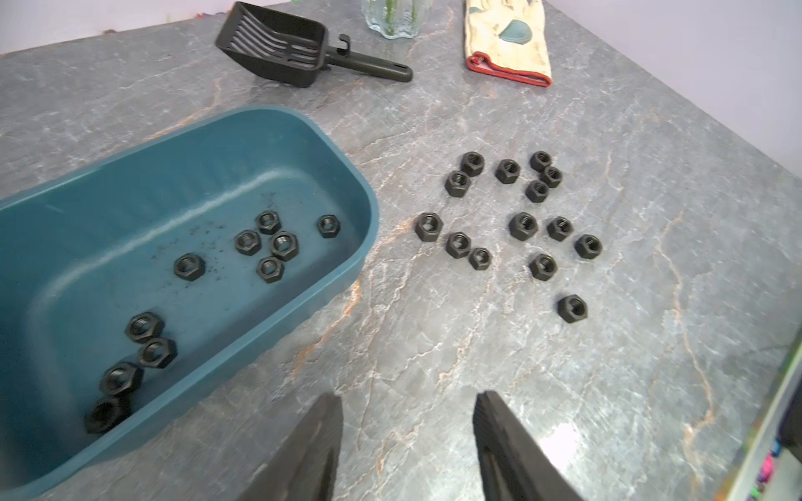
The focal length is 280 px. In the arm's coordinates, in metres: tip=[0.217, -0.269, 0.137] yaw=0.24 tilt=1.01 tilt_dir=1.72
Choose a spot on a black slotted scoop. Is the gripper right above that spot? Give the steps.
Black slotted scoop: pixel (277, 43)
Spot straight below the gripper: (380, 415)
Gap right in the picture ≈ -0.151 m
Gap up in the picture ≈ 0.399 m
Picture right, in the arm's axes = (cos(yaw), sin(yaw)) = (cos(0.24), sin(0.24)) = (0.971, 0.238)
Picture up, in the arm's axes = (-sin(yaw), cos(yaw)) = (-0.238, 0.971)
Move = gap right × picture right + gap up × picture up = -0.151 × (0.971, 0.238) + 0.399 × (-0.238, 0.971) = (-0.242, 0.351) m
Goal = tip + move = (0.217, -0.269) + (-0.242, 0.351) = (-0.025, 0.082) m
Distance to move = √((-0.242)² + 0.351²) = 0.426 m
Lined up (within 0.02 m)? 0.426 ≥ 0.02, so no
